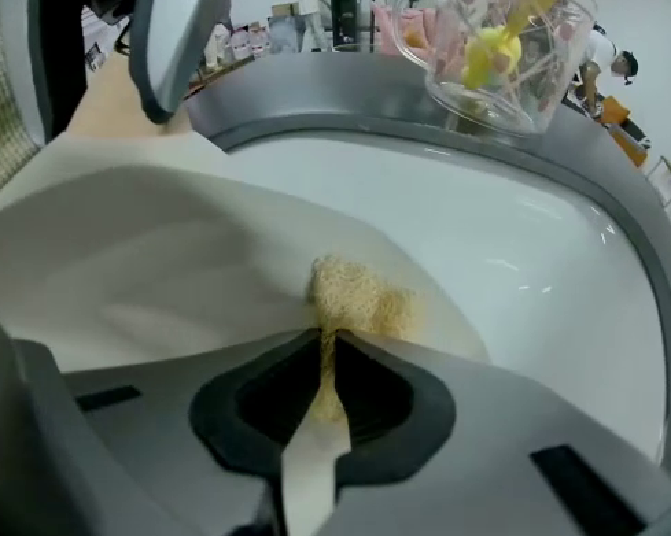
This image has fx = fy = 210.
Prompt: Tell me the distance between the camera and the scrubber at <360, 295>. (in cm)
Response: 12.6 cm

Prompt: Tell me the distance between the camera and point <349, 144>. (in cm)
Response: 10.7 cm

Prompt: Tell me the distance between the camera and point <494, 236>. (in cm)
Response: 10.4 cm

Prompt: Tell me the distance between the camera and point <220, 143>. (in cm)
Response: 9.9 cm

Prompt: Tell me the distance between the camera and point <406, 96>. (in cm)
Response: 9.9 cm

